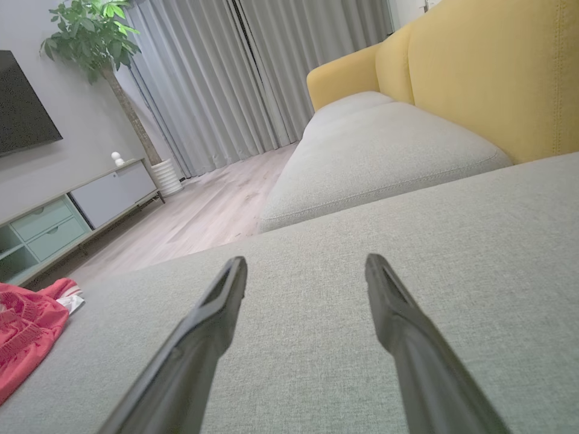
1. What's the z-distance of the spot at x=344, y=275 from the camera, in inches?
Approximately 11.3in
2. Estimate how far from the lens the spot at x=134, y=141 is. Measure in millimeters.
Approximately 3440mm
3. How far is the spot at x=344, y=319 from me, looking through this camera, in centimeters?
Approximately 23.7cm
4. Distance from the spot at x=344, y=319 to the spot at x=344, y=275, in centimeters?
Approximately 5.7cm
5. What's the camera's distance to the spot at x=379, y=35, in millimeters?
Approximately 3247mm
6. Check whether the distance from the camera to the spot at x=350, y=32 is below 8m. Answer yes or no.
Yes
